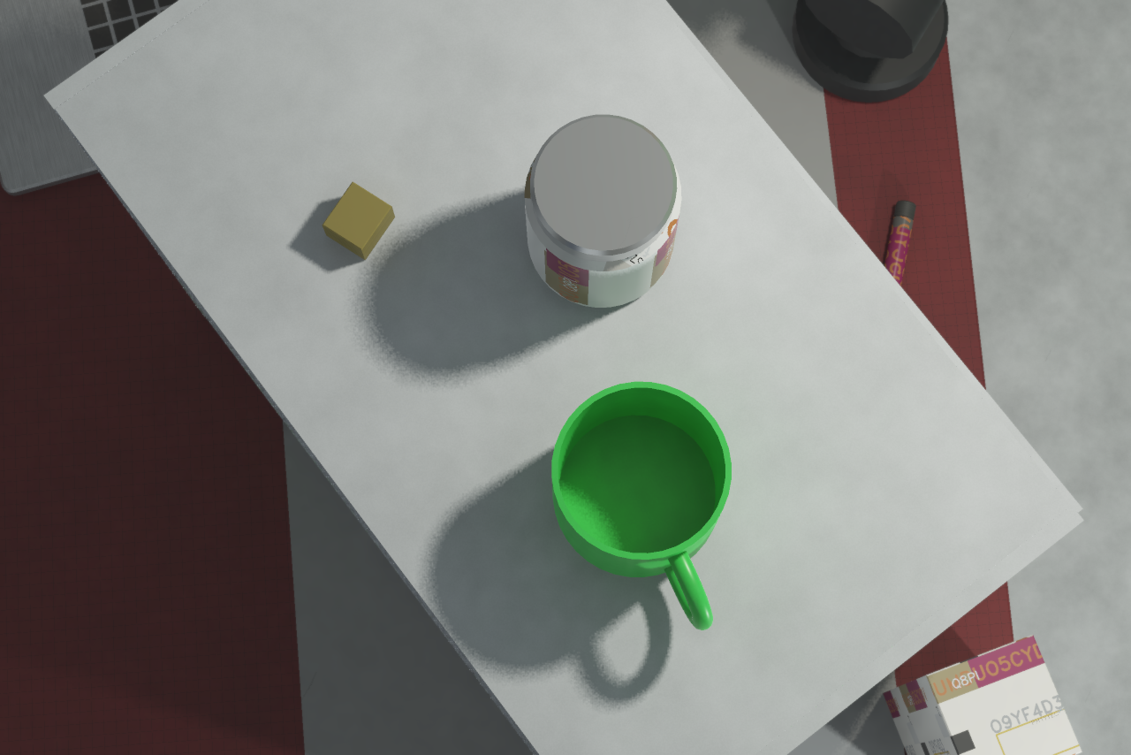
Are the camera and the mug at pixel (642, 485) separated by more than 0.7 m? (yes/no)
yes
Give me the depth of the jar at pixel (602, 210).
1.03 m
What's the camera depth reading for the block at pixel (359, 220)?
1.11 m
